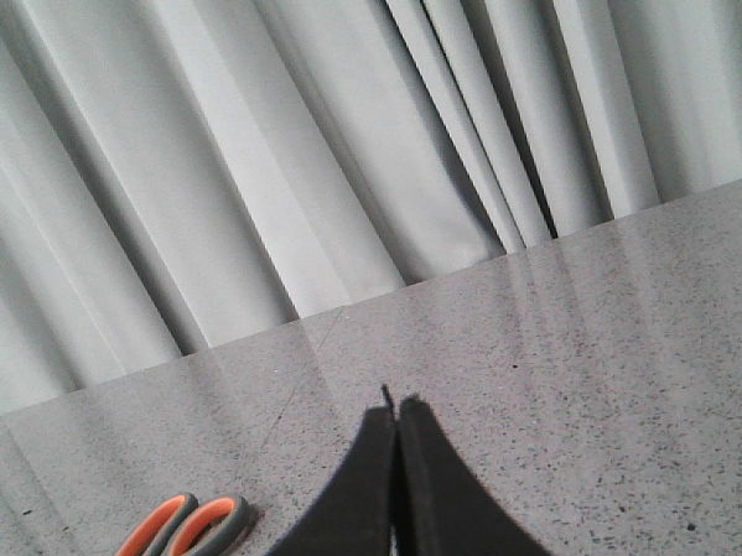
- Robot, how far are your fingertips from the scissors at pixel (176, 540)?
- 26.6 cm.
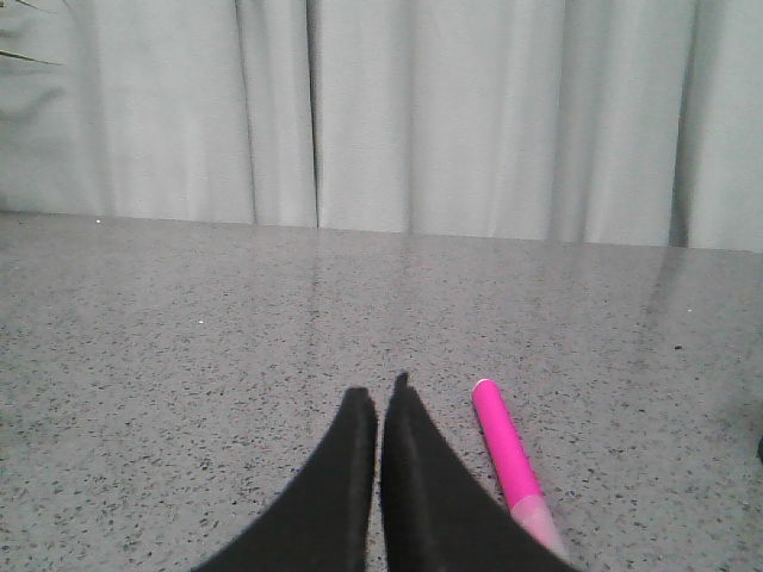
- Robot, how far are your fingertips from the pen at pixel (509, 452)?
- 17.1 cm.
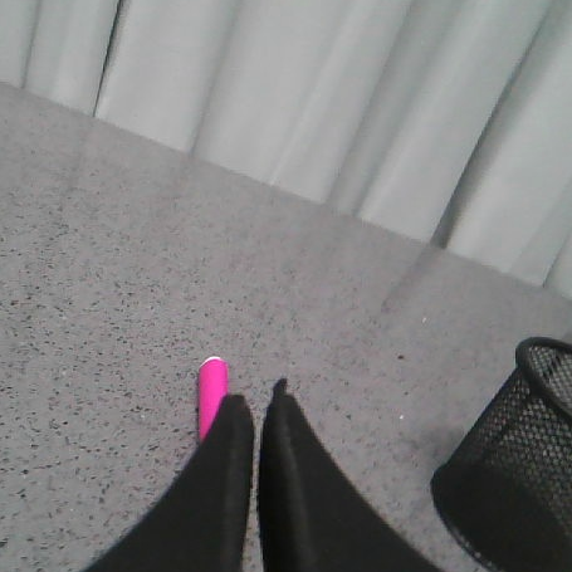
- Robot, how far are your fingertips from the bin at pixel (556, 469)?
- 22.3 cm.
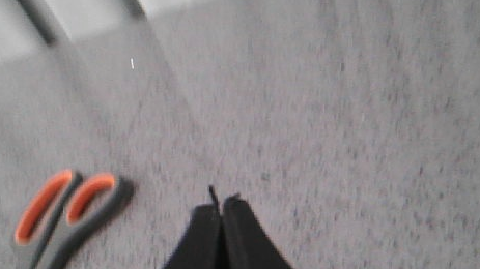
- Robot, how far are your fingertips from the scissors at pixel (50, 252)?
- 23.1 cm.
